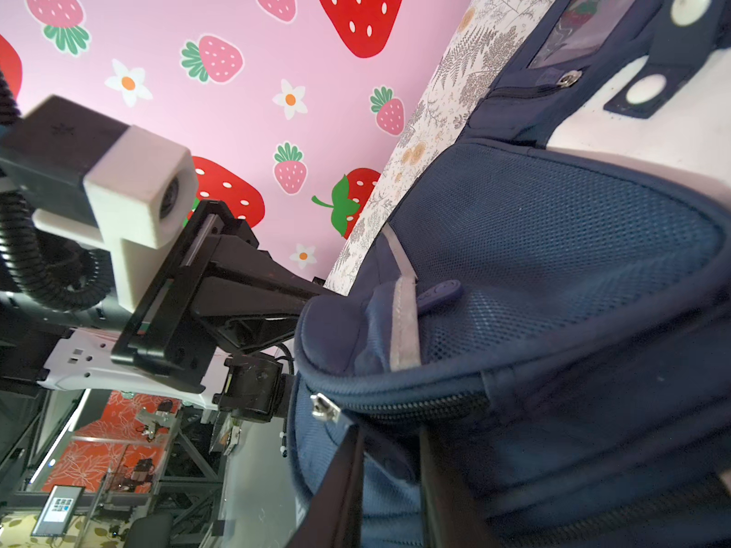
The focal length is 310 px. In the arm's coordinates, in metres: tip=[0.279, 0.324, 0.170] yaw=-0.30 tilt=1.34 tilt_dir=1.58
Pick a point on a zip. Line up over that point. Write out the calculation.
Zip: pixel (712, 493)
Where the gripper would land: (387, 442)
Gap right in the picture: about 0.059 m
Gap up in the picture: about -0.014 m
Picture right, in the arm's axes = (cos(yaw), sin(yaw)) = (cos(-0.30), sin(-0.30)) = (0.955, -0.296)
Picture up, in the arm's axes = (-sin(yaw), cos(yaw)) = (0.296, 0.955)
Move = gap right * picture right + gap up * picture up = 0.059 * (0.955, -0.296) + (-0.014) * (0.296, 0.955) = (0.052, -0.031) m
Goal = tip + move = (0.279, 0.324) + (0.052, -0.031) = (0.331, 0.293) m
Distance to move = sqrt(0.052^2 + (-0.031)^2) = 0.061 m
Lined up before the move (within 0.02 m)? 0.061 >= 0.02, so no
